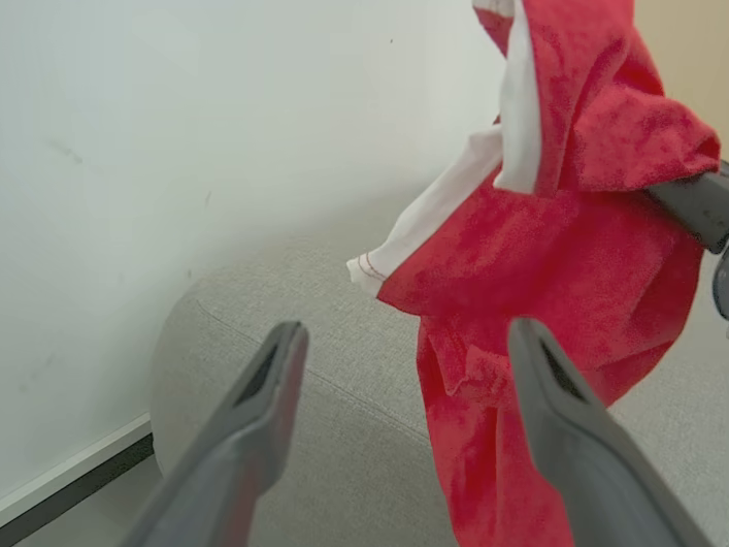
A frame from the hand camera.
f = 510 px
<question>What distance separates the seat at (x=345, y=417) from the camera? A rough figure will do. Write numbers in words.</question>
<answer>Forty-one centimetres</answer>
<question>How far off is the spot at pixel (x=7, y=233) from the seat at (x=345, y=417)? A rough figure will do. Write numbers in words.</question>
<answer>Thirty-six centimetres</answer>
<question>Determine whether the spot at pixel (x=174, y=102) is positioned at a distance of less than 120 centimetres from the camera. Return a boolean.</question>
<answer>True</answer>
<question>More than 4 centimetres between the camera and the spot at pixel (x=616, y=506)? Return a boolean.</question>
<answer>True</answer>
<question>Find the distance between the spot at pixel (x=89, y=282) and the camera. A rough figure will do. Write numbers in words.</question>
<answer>Fifty-six centimetres</answer>
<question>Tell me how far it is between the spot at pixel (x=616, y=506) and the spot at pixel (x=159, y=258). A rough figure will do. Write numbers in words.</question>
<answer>Sixty-four centimetres</answer>
